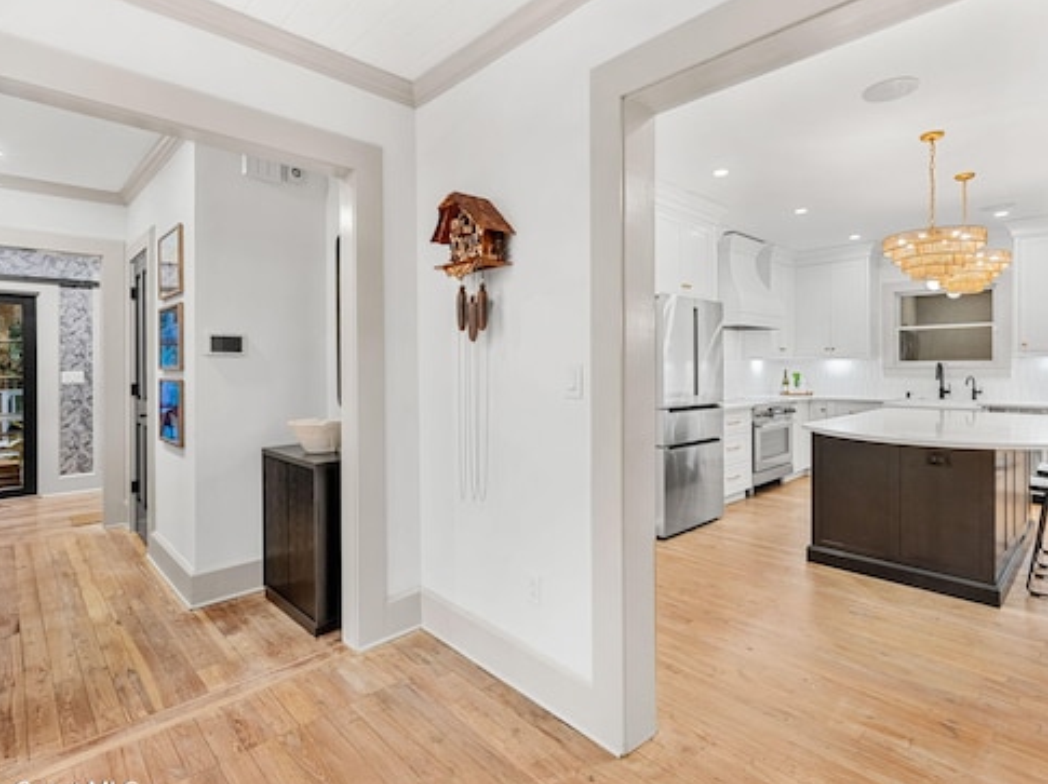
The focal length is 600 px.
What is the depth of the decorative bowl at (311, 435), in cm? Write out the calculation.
Edge pixels: (288, 425), (340, 425)
Actual span ≈ 26.9 cm
Apparent span = 340 - 288 = 52 px
Depth = focal length * actual span / apparent span = 600 * 26.9 / 52 = 310.4 cm
